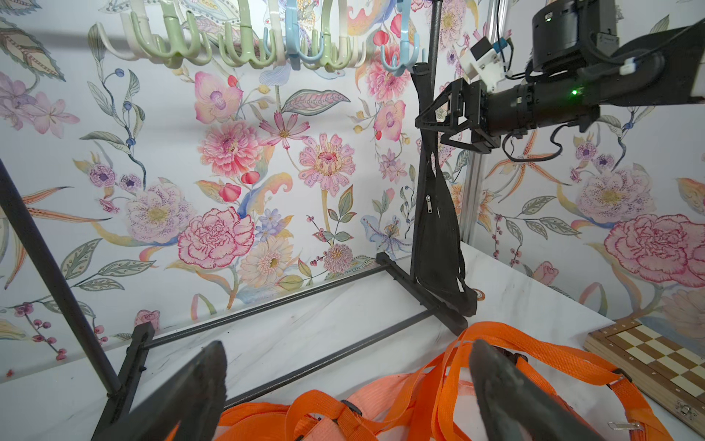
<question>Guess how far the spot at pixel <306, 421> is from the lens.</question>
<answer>310 millimetres</answer>
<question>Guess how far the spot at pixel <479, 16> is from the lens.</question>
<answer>665 millimetres</answer>
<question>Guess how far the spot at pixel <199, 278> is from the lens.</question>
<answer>553 millimetres</answer>
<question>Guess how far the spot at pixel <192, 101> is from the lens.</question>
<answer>465 millimetres</answer>
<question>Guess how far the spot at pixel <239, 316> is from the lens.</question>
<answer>536 millimetres</answer>
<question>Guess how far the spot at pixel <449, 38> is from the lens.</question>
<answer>648 millimetres</answer>
